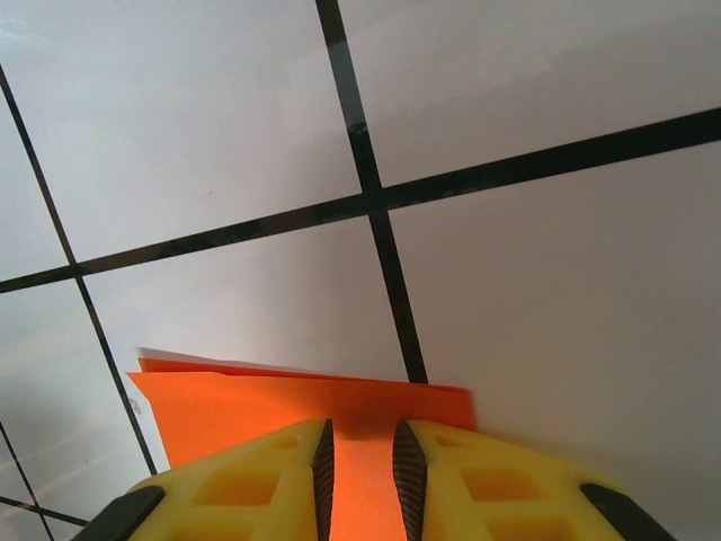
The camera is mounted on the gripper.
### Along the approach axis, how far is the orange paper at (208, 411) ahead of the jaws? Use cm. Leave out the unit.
2.2

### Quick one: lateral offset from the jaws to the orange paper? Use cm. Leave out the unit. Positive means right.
-4.3

